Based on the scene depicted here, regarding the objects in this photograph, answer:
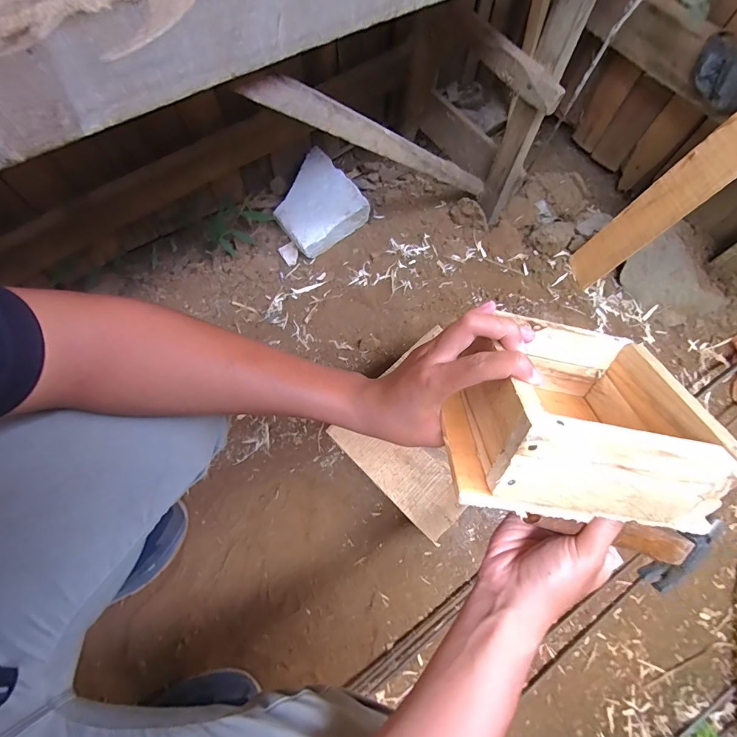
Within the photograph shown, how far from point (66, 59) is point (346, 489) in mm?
590

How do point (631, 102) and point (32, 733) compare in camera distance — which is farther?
point (631, 102)

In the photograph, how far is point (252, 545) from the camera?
0.602m

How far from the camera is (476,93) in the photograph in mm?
1077

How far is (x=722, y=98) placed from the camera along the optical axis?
672mm

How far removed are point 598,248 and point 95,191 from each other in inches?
39.75

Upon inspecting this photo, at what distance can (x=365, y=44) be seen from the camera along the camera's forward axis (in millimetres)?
802

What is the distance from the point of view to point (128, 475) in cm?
33.6

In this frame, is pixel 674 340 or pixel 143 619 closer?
pixel 143 619

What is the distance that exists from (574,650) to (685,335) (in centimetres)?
72.0

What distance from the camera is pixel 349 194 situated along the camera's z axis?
89.3 centimetres

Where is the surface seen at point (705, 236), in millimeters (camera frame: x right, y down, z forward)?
(811, -317, 902)

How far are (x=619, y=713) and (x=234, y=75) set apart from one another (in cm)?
101.7

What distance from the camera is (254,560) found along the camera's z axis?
0.595 metres

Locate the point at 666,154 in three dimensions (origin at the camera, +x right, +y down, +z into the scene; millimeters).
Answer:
(706, -507, 887)

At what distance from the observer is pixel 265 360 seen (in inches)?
12.60

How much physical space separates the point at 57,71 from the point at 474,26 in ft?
3.357

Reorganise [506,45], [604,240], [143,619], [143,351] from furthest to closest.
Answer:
[604,240]
[506,45]
[143,619]
[143,351]

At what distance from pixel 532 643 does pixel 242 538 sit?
0.464 m

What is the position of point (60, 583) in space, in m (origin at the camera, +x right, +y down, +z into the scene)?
(-0.262, 0.183, 0.319)

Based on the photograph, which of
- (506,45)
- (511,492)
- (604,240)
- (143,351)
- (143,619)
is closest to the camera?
(511,492)

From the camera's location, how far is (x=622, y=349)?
1.108 ft

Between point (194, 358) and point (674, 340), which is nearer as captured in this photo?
point (194, 358)
